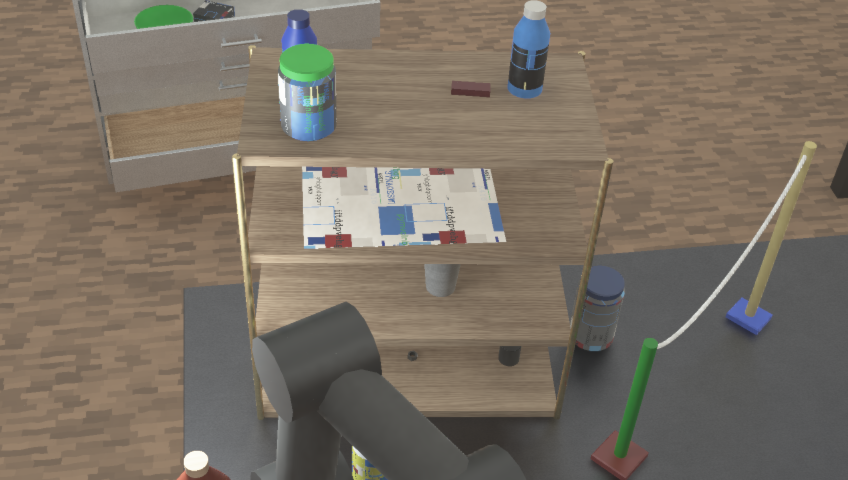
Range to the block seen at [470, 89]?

~1.56 meters

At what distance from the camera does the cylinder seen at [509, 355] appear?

~1.89 meters

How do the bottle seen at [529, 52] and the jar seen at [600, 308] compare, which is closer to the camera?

the bottle

